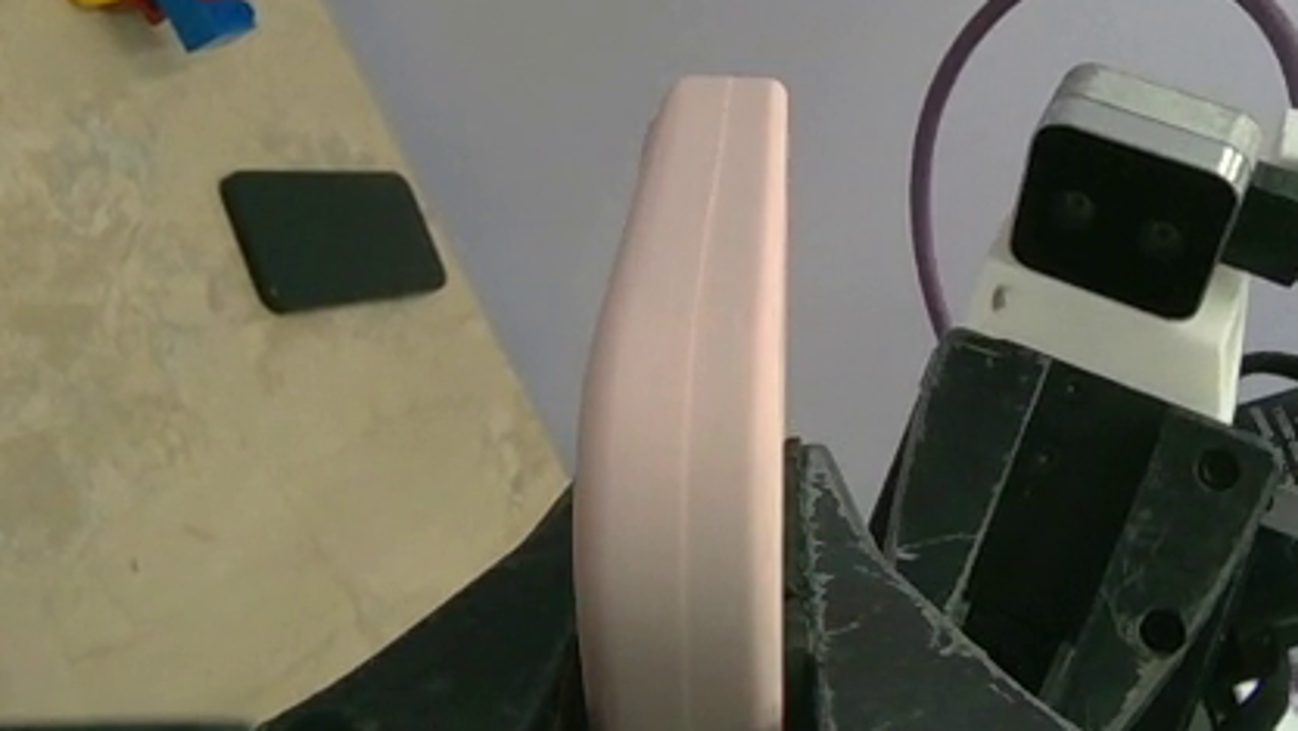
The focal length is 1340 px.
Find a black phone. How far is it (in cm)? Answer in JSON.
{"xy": [328, 225], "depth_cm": 66.9}
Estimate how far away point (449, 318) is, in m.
0.754
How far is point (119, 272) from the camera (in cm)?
53.8
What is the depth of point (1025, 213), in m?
0.278
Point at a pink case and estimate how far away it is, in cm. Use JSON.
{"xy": [677, 496], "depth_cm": 8.4}
